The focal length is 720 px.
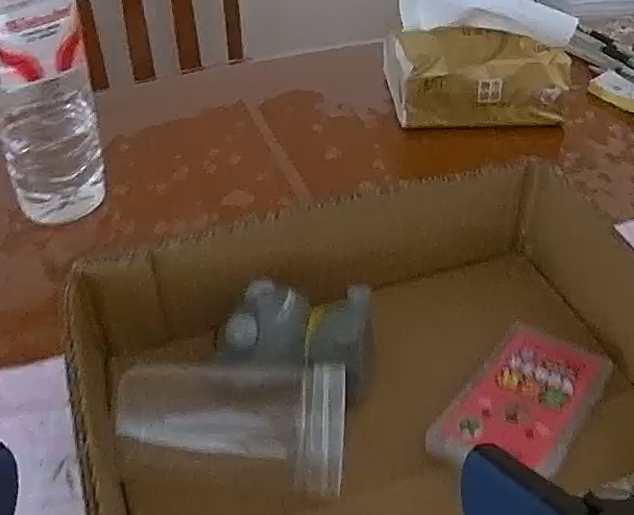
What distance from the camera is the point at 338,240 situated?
1.153 ft

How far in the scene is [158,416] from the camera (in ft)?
0.86

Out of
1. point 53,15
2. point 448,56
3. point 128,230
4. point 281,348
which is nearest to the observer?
point 281,348

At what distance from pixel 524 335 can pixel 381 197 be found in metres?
0.10

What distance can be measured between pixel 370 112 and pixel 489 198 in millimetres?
198

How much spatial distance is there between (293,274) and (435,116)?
0.720 ft

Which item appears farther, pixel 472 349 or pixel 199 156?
pixel 199 156

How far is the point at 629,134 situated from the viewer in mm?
528

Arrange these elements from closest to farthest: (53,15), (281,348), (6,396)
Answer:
(281,348) → (6,396) → (53,15)

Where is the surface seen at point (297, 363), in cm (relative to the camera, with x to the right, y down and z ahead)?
(-0.8, 4.6, 30.7)

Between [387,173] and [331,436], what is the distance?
0.26 m

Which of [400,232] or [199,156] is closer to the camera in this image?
[400,232]

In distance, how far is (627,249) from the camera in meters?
0.31

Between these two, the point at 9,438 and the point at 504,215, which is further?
the point at 504,215

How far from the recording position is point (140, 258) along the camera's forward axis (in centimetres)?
31.5

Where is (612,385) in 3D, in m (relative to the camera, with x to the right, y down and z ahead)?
(0.144, 0.060, 0.321)

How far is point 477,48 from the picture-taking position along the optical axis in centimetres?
50.2

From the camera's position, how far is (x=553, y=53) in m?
0.50

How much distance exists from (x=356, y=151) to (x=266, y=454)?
287 millimetres

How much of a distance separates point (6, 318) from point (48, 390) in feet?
0.23

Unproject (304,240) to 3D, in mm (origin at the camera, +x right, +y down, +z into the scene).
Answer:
(-6, -8, 344)

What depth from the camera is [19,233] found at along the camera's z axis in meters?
0.44

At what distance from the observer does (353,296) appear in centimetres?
31.6
